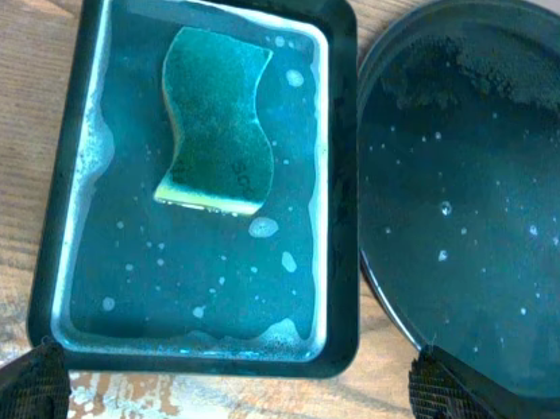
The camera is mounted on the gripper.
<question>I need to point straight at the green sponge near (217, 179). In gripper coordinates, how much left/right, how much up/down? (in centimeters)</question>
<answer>It's 1.4 cm to the left and 2.8 cm down.</answer>
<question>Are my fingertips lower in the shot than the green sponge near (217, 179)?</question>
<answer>Yes.</answer>
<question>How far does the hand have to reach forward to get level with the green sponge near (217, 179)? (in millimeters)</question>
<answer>Around 182 mm forward.</answer>
